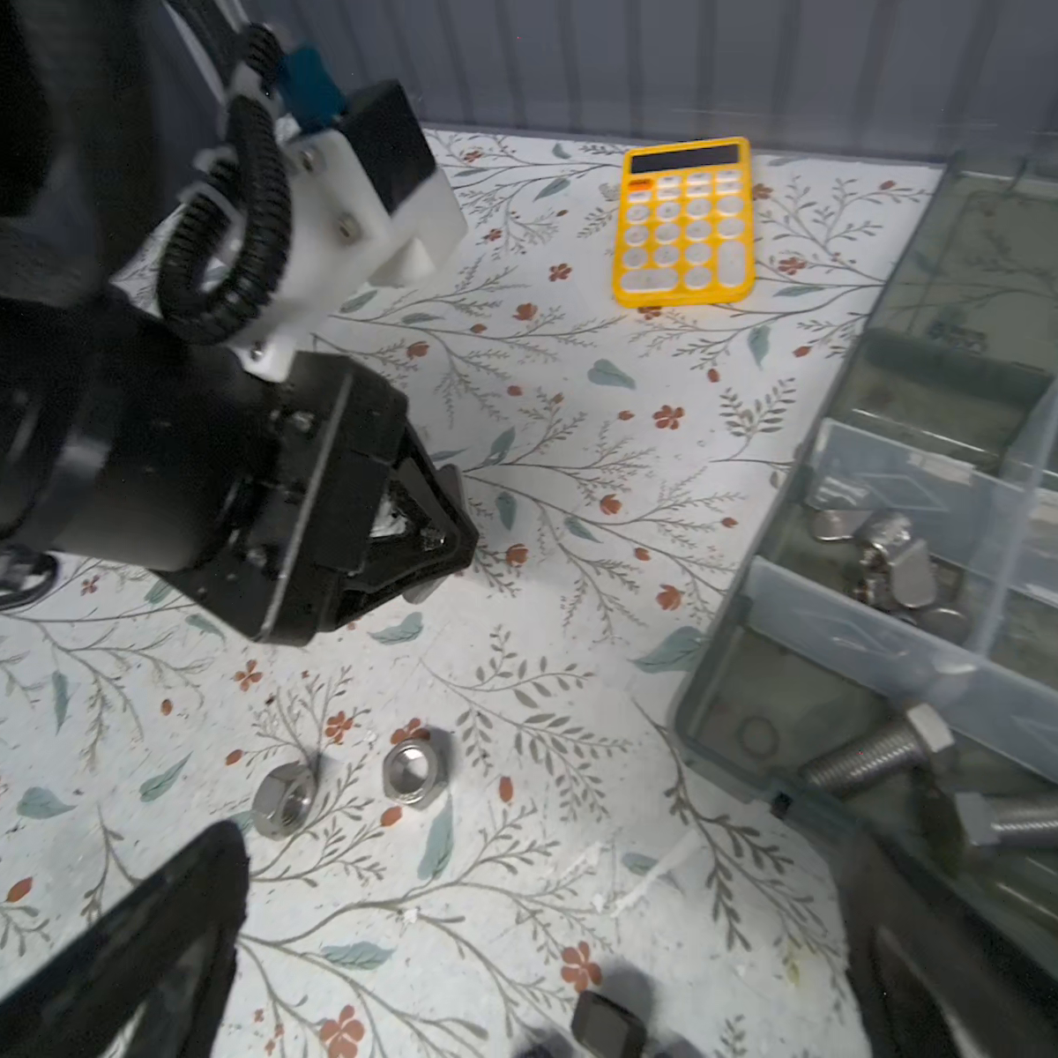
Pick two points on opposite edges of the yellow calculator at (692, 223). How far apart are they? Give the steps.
Actual size ~ 8.5 cm
Edge pixels: (618, 227), (754, 221)
Size in the image = sqrt((754 - 618)**2 + (227 - 221)**2) = 136 px
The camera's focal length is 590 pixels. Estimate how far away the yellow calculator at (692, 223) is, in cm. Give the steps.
Distance = focal length * actual size / size in the image = 590 * 8.5 / 136 = 36.9 cm
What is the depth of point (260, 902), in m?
0.238
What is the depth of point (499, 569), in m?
0.296
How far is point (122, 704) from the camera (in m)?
0.296
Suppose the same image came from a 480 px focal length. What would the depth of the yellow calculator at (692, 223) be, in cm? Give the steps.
Distance = focal length * actual size / size in the image = 480 * 8.5 / 136 = 30.0 cm
